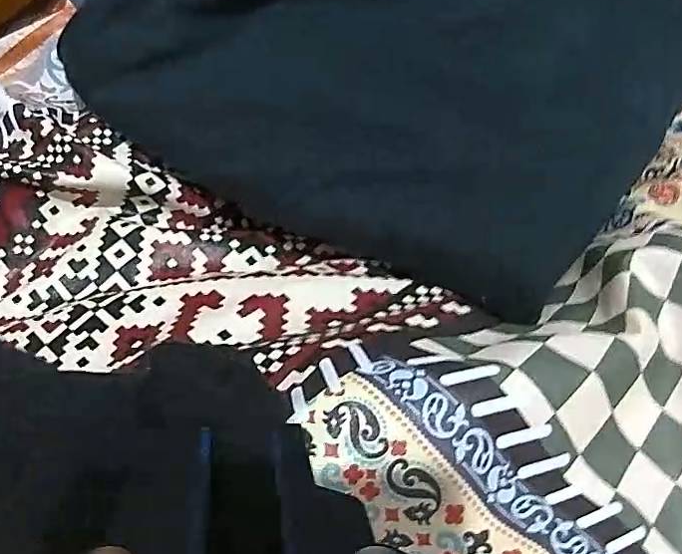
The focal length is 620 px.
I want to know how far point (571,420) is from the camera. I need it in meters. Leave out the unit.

0.140

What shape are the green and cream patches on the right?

They are roughly square, laid out like a checkerboard.

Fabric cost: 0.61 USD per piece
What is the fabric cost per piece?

The fabric costs 0.61 USD per piece.

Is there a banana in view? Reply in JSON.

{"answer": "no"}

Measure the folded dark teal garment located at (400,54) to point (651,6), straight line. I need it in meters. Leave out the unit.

0.153

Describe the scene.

A plain dark teal piece of fabric lies on a cloth covered in mixed patterns, including pixel-like motifs, paisley and checks. The dark shape of what looks like a gripper fills the lower left.

